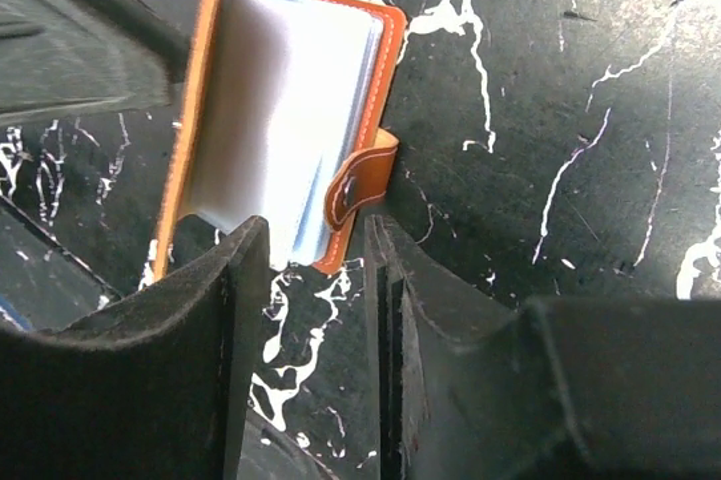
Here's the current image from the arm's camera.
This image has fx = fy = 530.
lateral gap from the fingertips to the card holder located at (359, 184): right: 1.4 centimetres
